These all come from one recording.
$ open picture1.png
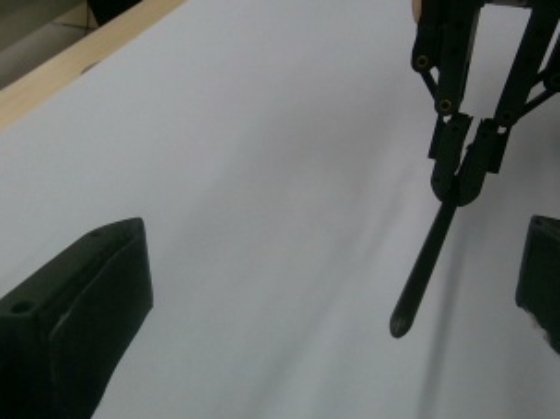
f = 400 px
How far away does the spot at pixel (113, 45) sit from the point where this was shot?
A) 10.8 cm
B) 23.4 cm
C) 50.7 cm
C) 50.7 cm
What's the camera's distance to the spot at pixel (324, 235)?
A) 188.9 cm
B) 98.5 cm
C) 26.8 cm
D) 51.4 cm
C) 26.8 cm
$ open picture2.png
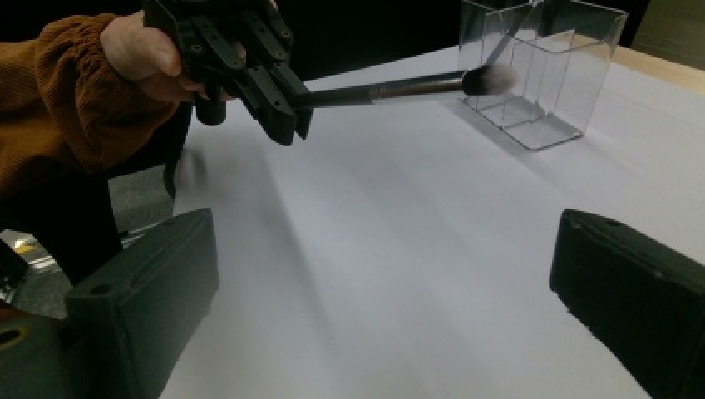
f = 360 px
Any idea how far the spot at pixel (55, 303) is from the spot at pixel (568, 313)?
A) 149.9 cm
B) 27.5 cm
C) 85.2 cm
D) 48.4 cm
A) 149.9 cm
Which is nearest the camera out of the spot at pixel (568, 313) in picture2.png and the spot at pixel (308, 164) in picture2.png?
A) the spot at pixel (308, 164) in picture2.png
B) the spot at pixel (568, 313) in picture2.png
B) the spot at pixel (568, 313) in picture2.png
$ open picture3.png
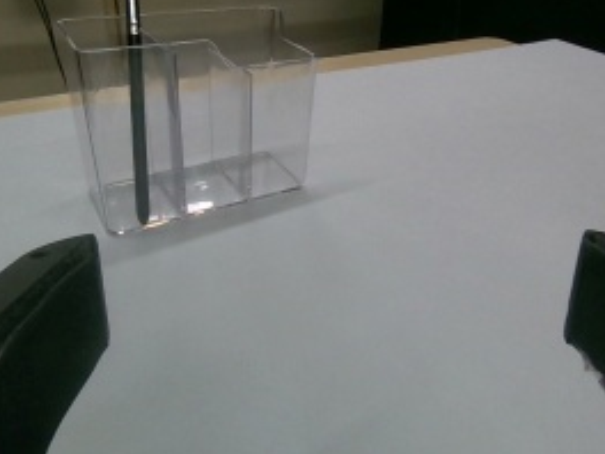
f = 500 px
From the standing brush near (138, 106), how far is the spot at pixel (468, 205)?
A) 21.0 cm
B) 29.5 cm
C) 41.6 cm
A) 21.0 cm
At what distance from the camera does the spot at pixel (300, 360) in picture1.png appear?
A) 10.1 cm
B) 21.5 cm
B) 21.5 cm
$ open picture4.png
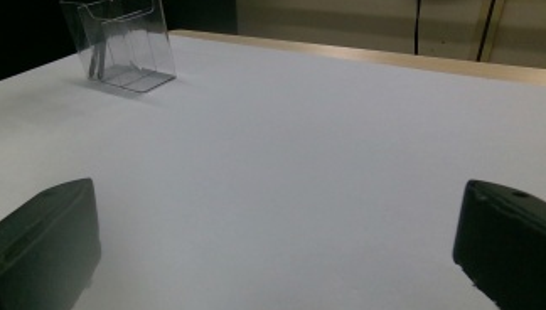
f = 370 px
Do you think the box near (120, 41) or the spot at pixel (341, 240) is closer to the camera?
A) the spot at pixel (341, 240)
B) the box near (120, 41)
A) the spot at pixel (341, 240)
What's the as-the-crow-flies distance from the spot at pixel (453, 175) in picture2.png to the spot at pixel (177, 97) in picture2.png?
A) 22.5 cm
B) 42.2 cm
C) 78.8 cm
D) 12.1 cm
A) 22.5 cm
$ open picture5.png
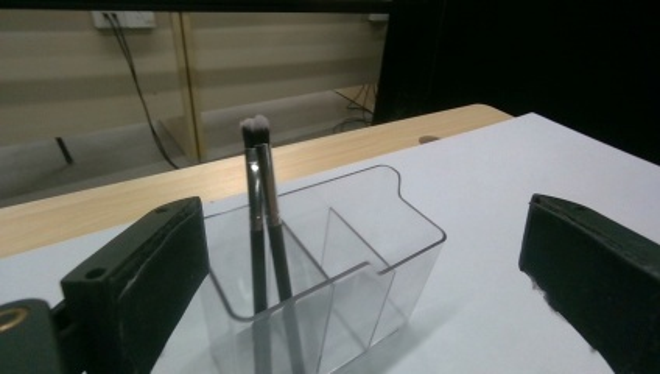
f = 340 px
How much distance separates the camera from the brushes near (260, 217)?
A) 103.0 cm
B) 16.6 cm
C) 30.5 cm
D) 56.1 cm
B) 16.6 cm
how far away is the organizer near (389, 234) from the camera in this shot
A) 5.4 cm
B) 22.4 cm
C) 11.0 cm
B) 22.4 cm
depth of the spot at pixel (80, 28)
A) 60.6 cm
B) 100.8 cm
B) 100.8 cm
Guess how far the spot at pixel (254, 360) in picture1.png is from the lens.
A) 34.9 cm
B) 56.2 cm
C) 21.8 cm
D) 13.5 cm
C) 21.8 cm
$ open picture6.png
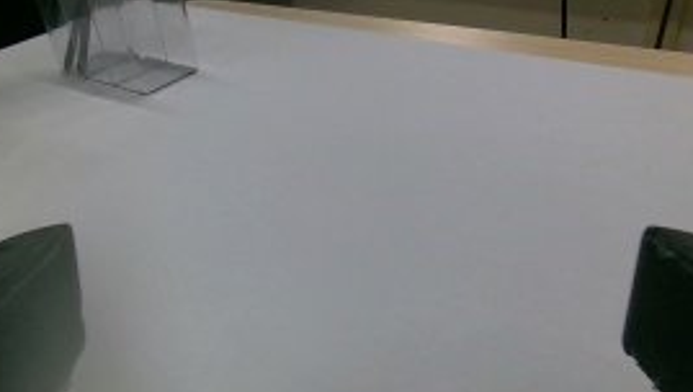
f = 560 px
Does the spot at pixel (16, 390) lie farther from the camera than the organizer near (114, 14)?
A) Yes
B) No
B) No
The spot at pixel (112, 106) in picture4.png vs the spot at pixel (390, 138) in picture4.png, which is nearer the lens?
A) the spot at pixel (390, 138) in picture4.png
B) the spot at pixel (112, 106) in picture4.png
A) the spot at pixel (390, 138) in picture4.png
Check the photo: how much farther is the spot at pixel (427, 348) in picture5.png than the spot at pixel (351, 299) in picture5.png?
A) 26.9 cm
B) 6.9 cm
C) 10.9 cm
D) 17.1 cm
B) 6.9 cm
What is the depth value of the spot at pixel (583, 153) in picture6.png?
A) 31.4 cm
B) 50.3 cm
A) 31.4 cm
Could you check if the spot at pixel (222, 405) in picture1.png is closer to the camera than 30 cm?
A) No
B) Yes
B) Yes
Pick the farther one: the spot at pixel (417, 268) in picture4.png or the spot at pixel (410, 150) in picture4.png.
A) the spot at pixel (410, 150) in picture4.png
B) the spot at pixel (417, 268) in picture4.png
A) the spot at pixel (410, 150) in picture4.png
